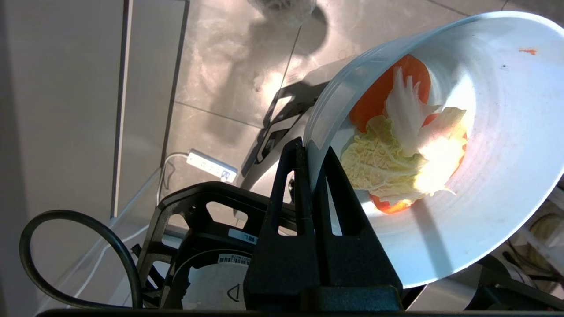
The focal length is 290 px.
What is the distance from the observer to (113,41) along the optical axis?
53.8 centimetres

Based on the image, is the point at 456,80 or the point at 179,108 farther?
the point at 179,108

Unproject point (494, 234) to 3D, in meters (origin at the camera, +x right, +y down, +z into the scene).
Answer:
(0.149, 0.052, 0.199)

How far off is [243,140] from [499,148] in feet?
3.267

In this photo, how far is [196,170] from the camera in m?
1.217

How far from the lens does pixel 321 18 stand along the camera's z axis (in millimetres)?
907

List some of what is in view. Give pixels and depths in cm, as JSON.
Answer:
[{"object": "dish", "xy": [493, 176], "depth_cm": 20.4}]

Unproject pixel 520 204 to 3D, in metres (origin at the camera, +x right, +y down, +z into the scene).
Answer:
(0.163, 0.030, 0.193)

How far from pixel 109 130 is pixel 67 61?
0.234 metres

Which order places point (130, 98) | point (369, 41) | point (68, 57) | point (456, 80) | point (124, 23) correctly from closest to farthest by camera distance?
point (456, 80), point (68, 57), point (124, 23), point (130, 98), point (369, 41)

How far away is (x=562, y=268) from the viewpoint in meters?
0.888

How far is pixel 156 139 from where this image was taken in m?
0.988

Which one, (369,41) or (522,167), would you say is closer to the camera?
(522,167)

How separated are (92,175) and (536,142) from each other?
735 mm

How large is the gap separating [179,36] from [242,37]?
0.211 m

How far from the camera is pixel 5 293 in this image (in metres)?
0.458

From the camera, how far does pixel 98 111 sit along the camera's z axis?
56.7 cm

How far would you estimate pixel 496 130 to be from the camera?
198 millimetres
